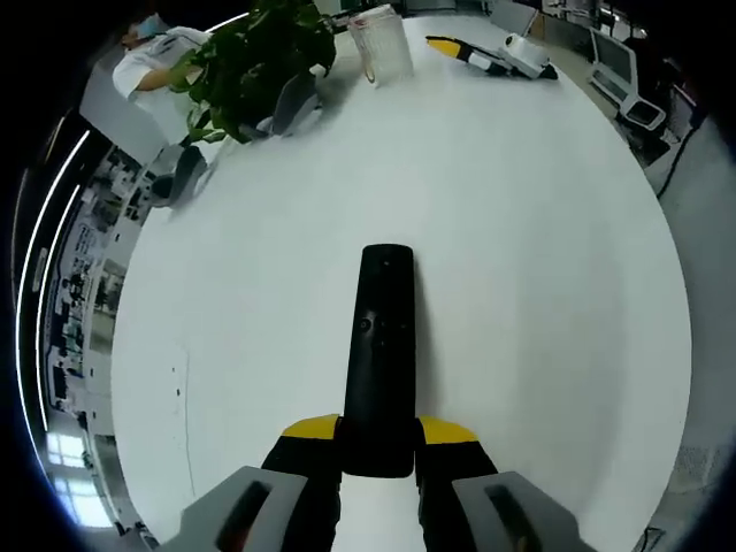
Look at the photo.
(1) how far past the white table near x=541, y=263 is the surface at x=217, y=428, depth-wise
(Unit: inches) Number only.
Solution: 1.4
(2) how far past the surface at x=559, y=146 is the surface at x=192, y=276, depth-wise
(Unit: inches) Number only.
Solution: 3.7
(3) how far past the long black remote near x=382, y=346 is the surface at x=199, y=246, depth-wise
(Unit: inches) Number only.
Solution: 6.4
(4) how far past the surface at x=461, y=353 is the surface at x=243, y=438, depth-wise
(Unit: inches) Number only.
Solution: 1.0
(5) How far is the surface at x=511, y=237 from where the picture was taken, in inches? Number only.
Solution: 6.6
